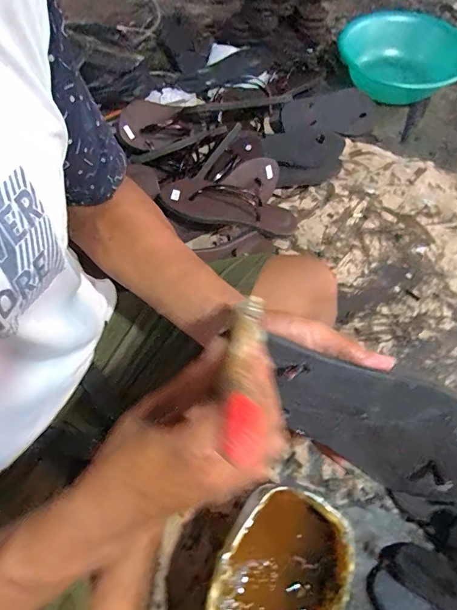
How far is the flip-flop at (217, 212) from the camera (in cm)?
67.3
